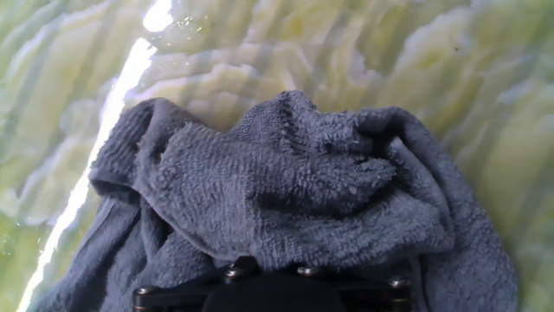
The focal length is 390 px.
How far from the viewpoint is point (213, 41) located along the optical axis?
0.917 ft

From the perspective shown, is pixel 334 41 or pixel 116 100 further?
pixel 116 100

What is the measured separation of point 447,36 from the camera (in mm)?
256

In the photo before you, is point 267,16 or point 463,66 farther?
point 267,16

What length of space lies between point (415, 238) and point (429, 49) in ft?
0.47

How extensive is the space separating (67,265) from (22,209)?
2.19 inches

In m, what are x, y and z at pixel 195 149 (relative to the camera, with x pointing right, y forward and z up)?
(-0.037, 0.173, 0.001)

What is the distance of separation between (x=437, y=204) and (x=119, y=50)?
24.0 cm

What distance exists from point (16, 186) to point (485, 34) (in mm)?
351

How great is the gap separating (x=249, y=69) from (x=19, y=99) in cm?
18.1

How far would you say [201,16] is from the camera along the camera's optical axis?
0.924 ft

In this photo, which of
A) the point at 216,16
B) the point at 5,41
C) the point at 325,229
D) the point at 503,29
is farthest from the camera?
the point at 5,41

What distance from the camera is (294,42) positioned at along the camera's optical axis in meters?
0.27

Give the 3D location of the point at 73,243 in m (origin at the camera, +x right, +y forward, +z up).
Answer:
(-0.153, 0.291, -0.067)

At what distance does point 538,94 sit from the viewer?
247 mm

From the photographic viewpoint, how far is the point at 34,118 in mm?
299

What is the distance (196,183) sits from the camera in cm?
16.9

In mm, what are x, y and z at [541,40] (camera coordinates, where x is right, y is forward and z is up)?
(165, 248, 71)

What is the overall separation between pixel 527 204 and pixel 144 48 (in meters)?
0.28

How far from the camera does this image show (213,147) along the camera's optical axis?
6.82 inches

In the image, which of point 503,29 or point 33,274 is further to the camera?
point 33,274

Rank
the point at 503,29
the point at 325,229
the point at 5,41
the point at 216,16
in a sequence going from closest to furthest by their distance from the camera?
the point at 325,229
the point at 503,29
the point at 216,16
the point at 5,41

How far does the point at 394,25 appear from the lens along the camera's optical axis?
0.856 ft
